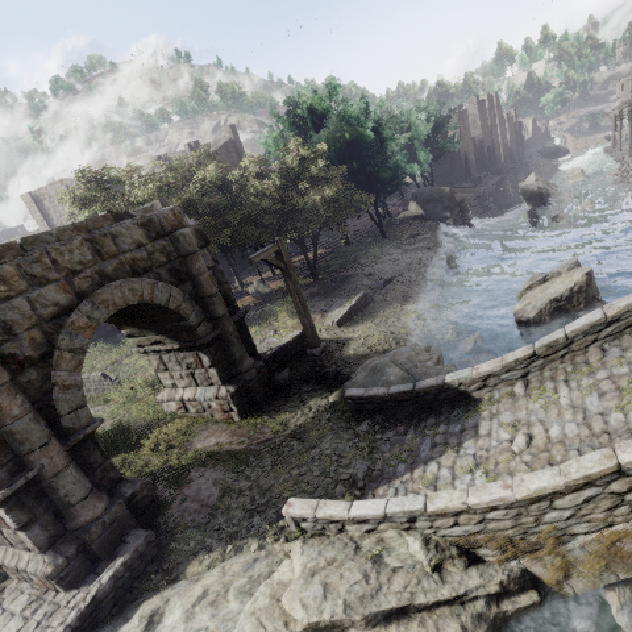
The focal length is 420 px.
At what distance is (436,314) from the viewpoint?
19547mm

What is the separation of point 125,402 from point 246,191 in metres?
15.0

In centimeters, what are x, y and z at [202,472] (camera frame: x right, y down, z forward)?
(-288, 403, 1082)

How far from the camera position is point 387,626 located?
5680mm

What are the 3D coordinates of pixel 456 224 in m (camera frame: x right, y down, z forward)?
(13.79, -8.81, 40.74)

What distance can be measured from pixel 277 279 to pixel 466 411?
24446 millimetres

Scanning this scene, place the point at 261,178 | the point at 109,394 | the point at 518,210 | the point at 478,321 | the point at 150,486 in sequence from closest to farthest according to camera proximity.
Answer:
the point at 150,486
the point at 109,394
the point at 478,321
the point at 261,178
the point at 518,210

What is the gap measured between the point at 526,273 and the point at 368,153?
53.5ft

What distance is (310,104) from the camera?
112 feet

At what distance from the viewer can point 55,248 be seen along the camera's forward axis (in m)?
9.14

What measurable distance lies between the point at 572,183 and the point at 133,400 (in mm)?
49031

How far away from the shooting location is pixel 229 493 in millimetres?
9874

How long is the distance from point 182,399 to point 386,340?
7.93m

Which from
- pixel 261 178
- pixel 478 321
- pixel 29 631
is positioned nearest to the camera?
pixel 29 631

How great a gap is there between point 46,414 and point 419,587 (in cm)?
750

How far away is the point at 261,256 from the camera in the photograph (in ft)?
38.6

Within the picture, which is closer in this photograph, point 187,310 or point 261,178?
point 187,310

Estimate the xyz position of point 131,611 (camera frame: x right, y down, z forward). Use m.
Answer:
(-3.35, 5.40, 7.61)

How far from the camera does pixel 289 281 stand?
12789 millimetres

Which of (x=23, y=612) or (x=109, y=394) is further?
(x=109, y=394)

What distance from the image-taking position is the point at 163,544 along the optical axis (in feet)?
29.4

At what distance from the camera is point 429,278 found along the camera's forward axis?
965 inches

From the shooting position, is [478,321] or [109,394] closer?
[109,394]
